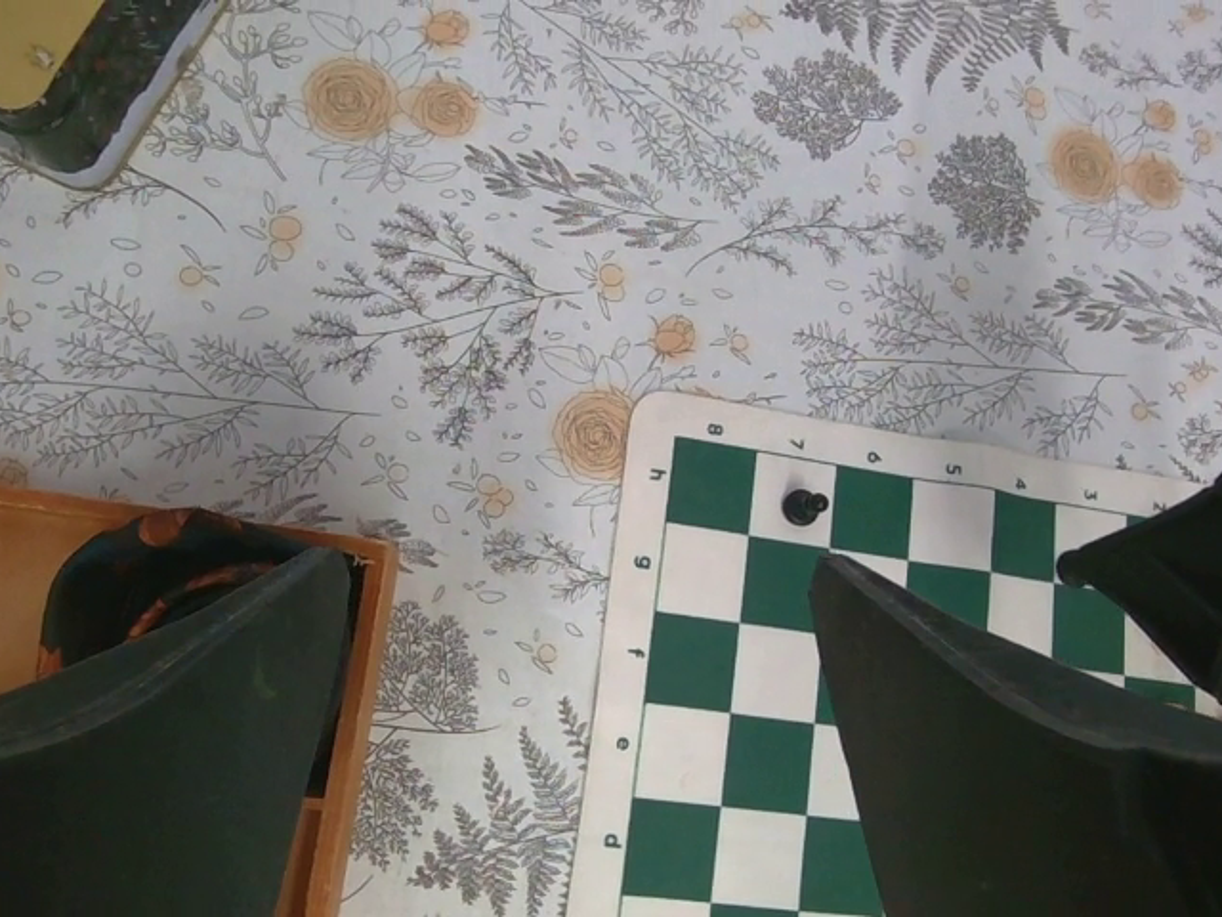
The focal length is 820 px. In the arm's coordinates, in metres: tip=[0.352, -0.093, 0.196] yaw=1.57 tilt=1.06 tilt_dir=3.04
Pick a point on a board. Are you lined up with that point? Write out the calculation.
Board: pixel (722, 835)
Spot straight below the gripper: (509, 598)
Gap right in the picture: about 0.087 m
Gap up in the picture: about -0.094 m
Picture right, in the arm's axes = (cos(yaw), sin(yaw)) = (cos(1.57), sin(1.57)) = (0.001, 1.000)
Picture up, in the arm's axes = (-sin(yaw), cos(yaw)) = (-1.000, 0.001)
Move = gap right * picture right + gap up * picture up = 0.087 * (0.001, 1.000) + (-0.094) * (-1.000, 0.001) = (0.094, 0.087) m
Target = tip + move = (0.352, -0.093) + (0.094, 0.087) = (0.446, -0.006) m
Distance to move = sqrt(0.094^2 + 0.087^2) = 0.128 m
Lined up (within 0.02 m)? 0.128 >= 0.02, so no
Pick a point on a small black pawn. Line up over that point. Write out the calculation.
Small black pawn: pixel (806, 505)
Spot straight below the gripper: (509, 598)
Gap right in the picture: about 0.121 m
Gap up in the picture: about 0.038 m
Picture right, in the arm's axes = (cos(yaw), sin(yaw)) = (cos(1.57), sin(1.57)) = (0.001, 1.000)
Picture up, in the arm's axes = (-sin(yaw), cos(yaw)) = (-1.000, 0.001)
Move = gap right * picture right + gap up * picture up = 0.121 * (0.001, 1.000) + 0.038 * (-1.000, 0.001) = (-0.038, 0.121) m
Target = tip + move = (0.352, -0.093) + (-0.038, 0.121) = (0.314, 0.028) m
Distance to move = sqrt((-0.038)^2 + 0.121^2) = 0.127 m
Lined up to begin with (within 0.02 m)? 0.127 >= 0.02, so no
